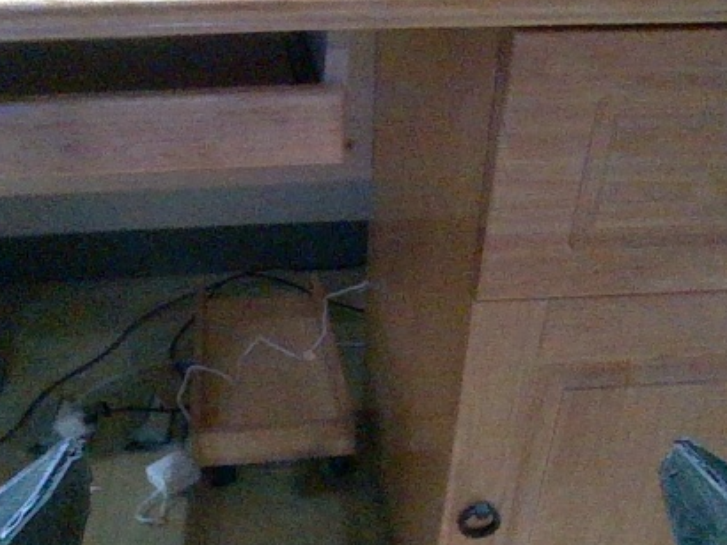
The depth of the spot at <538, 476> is 0.65 metres.
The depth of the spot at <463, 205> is 0.56 metres.
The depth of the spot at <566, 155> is 0.49 metres.
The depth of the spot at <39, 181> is 0.41 metres.
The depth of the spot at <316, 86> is 0.43 metres.
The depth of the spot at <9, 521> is 0.08 metres.
